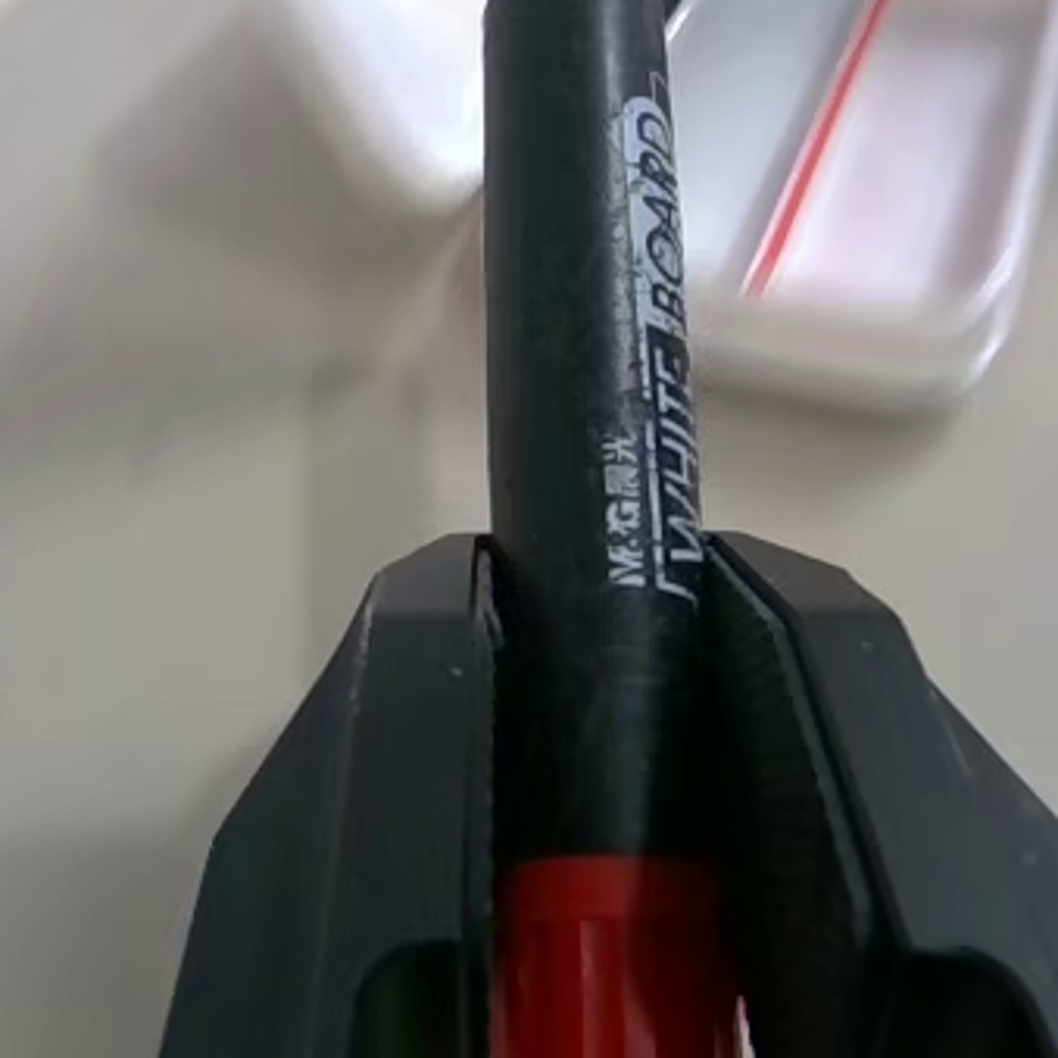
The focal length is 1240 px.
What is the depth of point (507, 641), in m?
0.090
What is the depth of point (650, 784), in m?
0.081
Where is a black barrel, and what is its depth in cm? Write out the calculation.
Position in the image: (597, 535)
Edges: (490, 398), (690, 395)
Span in the image = √((690 − 490)² + (398 − 395)²) = 200 px
Actual span ≈ 1.6 cm
Distance from the camera = focal length × actual span / span in the image = 1240 × 1.6 / 200 = 9.9 cm
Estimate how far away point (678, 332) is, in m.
0.105
